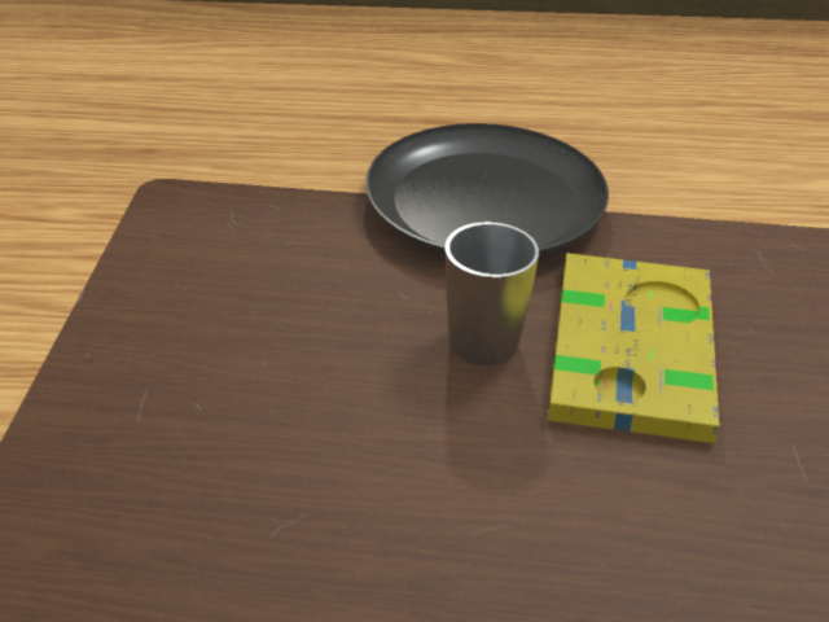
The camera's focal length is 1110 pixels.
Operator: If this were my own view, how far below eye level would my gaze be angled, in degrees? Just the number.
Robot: 39
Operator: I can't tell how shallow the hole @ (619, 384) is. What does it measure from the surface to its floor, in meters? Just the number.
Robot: 0.007
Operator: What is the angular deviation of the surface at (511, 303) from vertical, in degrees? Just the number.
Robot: 4
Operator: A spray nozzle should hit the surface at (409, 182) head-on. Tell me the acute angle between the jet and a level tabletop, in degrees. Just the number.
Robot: 89
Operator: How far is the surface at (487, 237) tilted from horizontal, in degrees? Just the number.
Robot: 88
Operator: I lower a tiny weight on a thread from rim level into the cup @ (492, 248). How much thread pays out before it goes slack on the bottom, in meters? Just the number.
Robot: 0.059
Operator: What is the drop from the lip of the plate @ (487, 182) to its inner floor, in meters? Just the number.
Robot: 0.013
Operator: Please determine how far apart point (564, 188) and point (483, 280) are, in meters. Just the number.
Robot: 0.204
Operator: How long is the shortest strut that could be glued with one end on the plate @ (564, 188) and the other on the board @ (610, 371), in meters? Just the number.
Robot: 0.005
